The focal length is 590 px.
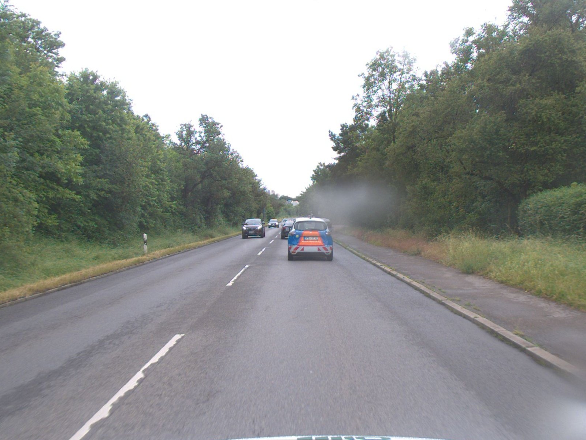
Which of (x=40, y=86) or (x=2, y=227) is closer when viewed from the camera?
(x=2, y=227)

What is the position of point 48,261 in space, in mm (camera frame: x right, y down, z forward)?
(-8319, 1338, 20401)

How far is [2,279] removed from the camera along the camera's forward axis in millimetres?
16250

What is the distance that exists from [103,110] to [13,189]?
11.5 meters

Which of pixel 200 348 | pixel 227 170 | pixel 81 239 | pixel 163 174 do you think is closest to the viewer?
pixel 200 348

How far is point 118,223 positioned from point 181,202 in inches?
776

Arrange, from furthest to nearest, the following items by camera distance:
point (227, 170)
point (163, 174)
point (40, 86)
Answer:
point (227, 170) → point (163, 174) → point (40, 86)

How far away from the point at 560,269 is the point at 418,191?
51.0 ft

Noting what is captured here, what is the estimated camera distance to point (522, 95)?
21.6 meters

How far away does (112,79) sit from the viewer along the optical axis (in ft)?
110

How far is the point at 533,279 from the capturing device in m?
12.0

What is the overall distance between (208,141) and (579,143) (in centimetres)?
3832

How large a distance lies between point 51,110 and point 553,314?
77.0 ft

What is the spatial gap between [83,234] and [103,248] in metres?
1.50

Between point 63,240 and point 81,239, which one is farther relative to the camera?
point 81,239

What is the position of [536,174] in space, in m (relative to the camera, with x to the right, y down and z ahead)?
(8.77, -1.57, 21.07)

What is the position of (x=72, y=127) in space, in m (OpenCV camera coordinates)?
(-11.33, -4.56, 30.80)

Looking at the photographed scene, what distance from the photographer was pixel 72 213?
92.9 ft

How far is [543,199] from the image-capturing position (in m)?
19.3

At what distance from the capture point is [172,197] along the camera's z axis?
49.9 meters

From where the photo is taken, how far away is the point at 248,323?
8.74 meters

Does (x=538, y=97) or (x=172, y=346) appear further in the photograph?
(x=538, y=97)

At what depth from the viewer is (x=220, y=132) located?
179 ft
